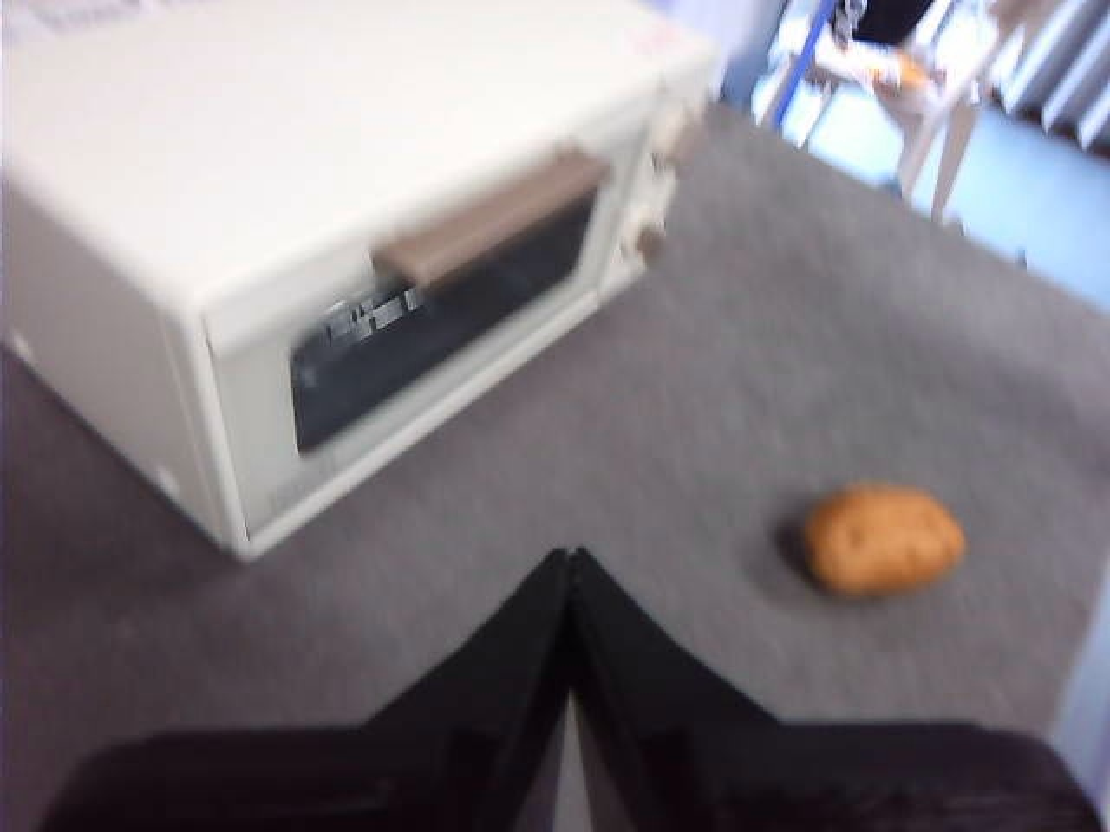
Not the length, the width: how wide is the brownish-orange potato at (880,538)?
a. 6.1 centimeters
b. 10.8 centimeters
a.
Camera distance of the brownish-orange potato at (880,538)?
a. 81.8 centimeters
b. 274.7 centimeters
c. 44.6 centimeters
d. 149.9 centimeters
c.
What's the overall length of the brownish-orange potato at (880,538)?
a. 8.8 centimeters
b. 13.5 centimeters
a.
